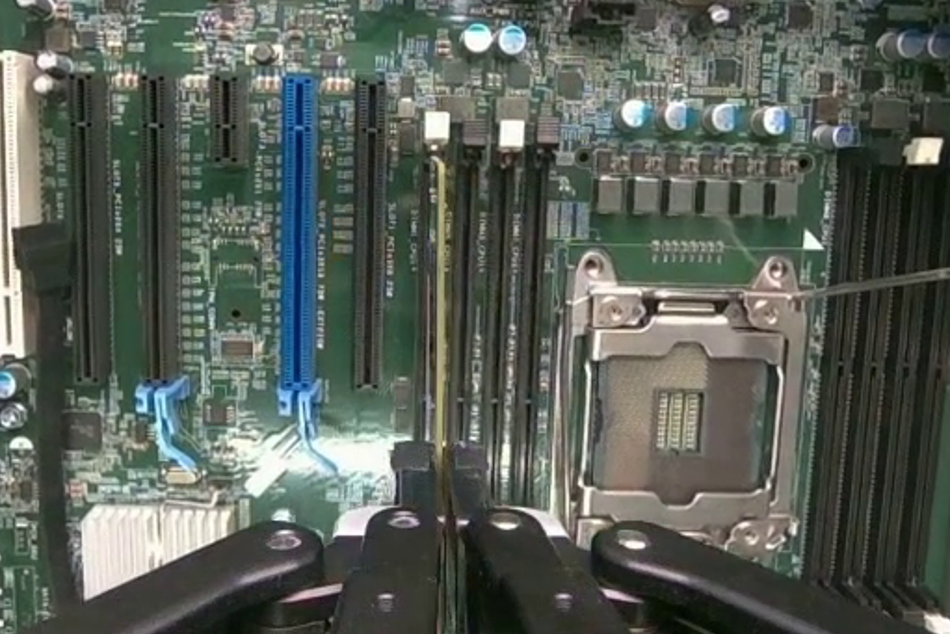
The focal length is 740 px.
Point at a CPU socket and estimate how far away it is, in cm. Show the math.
Pixel: (675, 380)
Opposite edges: (557, 398), (801, 408)
Size in pixels = √((801 − 557)² + (408 − 398)²) = 244 px
Actual size ≈ 7.6 cm
Distance = focal length × actual size / size in pixels = 740 × 7.6 / 244 = 23.0 cm
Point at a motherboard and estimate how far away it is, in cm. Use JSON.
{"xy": [382, 190], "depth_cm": 21.4}
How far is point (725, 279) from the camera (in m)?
0.222
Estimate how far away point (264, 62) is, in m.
0.212
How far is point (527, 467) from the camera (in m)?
0.225
